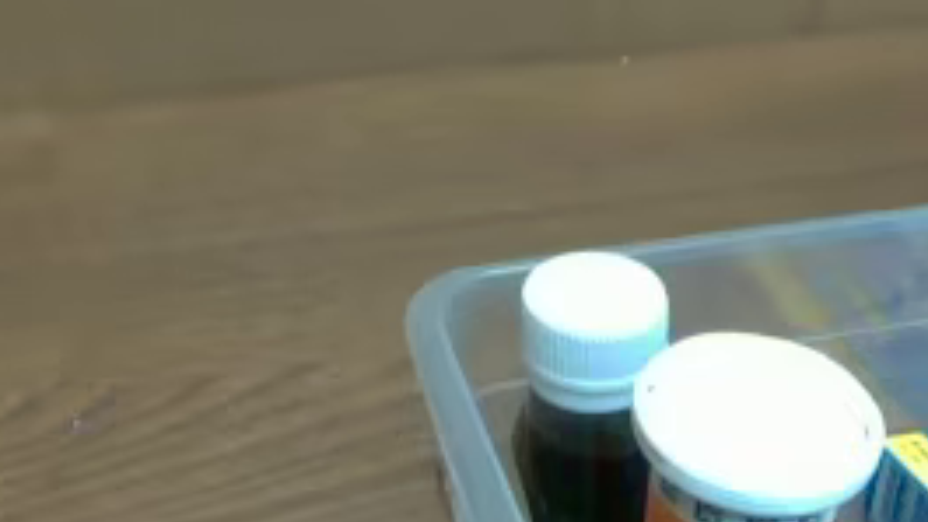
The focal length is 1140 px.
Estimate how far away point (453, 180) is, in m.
0.520
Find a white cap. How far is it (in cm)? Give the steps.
Pixel: (593, 299)
Endpoints: (595, 253), (595, 411)
Size in pixels = 411 - 253 = 158 px
Physical size: about 3.3 cm
Depth = focal length * physical size / size in pixels = 1140 * 3.3 / 158 = 23.8 cm
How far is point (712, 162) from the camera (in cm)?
52.3
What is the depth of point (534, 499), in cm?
24.5
